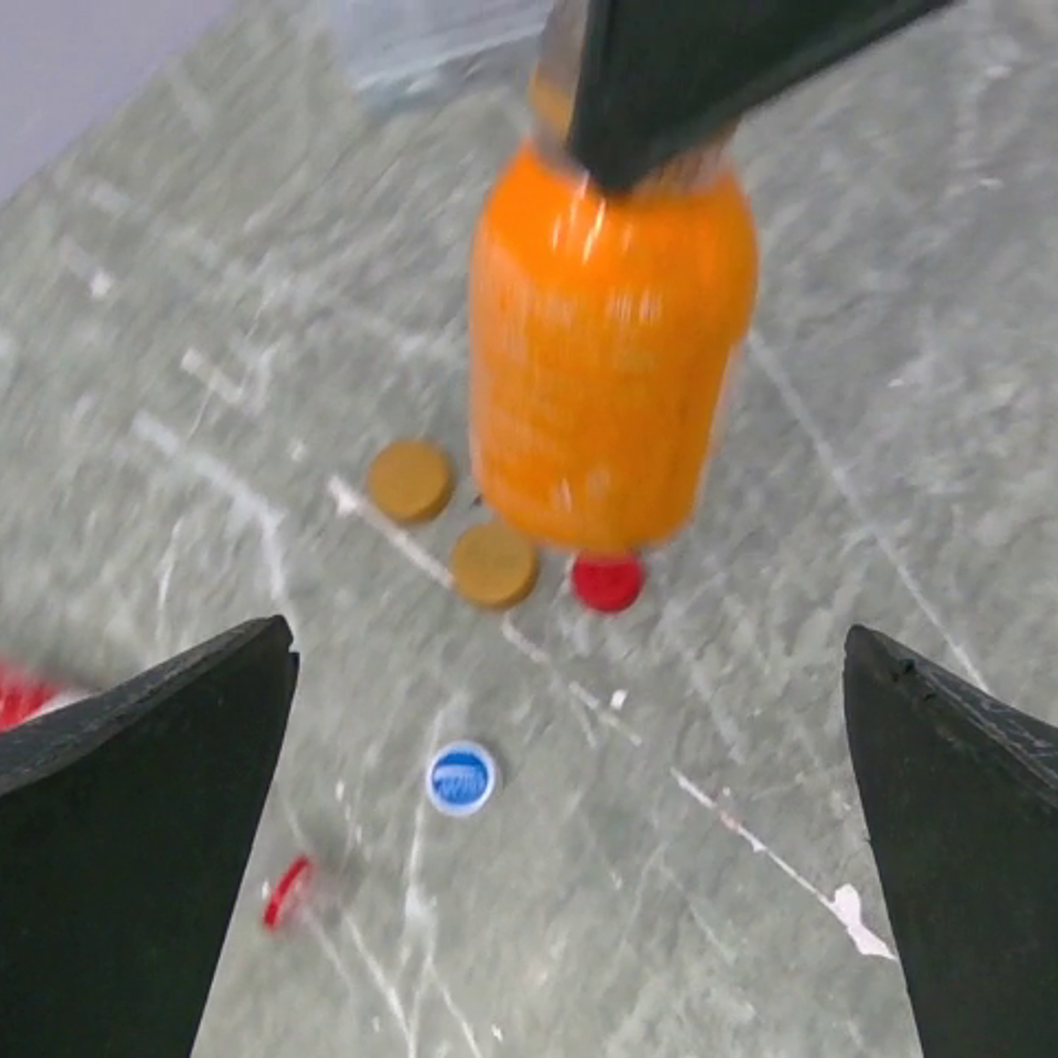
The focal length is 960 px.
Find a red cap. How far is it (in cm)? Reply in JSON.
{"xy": [602, 594], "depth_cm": 42.6}
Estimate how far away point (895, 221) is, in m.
0.491
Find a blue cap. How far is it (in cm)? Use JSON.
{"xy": [459, 781], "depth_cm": 39.9}
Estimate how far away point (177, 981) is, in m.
0.111
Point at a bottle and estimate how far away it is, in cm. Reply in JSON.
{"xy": [609, 274], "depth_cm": 18.1}
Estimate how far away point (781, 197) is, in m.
0.500
